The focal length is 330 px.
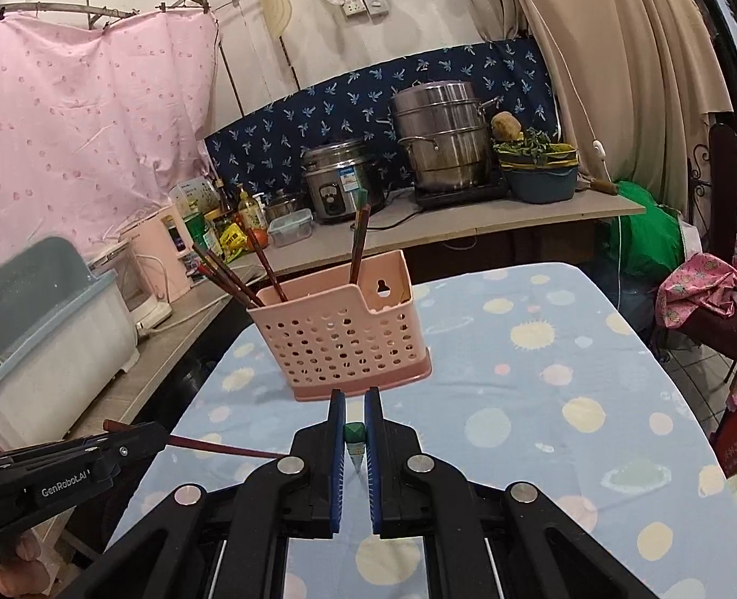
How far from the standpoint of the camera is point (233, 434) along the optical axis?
389 millimetres

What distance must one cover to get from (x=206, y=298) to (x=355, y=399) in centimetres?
50.5

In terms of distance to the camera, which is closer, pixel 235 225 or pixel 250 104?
pixel 235 225

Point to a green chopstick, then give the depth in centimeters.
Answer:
[354, 431], 11.2 centimeters

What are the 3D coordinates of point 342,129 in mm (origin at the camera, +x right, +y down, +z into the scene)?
(-96, -661, 1171)

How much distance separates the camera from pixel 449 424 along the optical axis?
317mm

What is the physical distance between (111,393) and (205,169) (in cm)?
115.3

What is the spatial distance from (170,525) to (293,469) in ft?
0.111

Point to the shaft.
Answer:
[225,449]

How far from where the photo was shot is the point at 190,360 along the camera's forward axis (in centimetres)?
71.5

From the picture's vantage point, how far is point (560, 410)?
281 mm

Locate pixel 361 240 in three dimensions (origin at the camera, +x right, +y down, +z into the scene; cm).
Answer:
(-0.7, -5.7, 31.8)

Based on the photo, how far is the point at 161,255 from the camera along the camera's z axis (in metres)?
0.754

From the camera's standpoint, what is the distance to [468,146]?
2.735 feet

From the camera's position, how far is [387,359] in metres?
0.382

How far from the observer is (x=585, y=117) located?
850mm

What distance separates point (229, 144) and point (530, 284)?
1.303 meters

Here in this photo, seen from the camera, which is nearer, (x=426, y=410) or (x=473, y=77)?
(x=426, y=410)

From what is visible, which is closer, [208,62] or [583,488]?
[583,488]
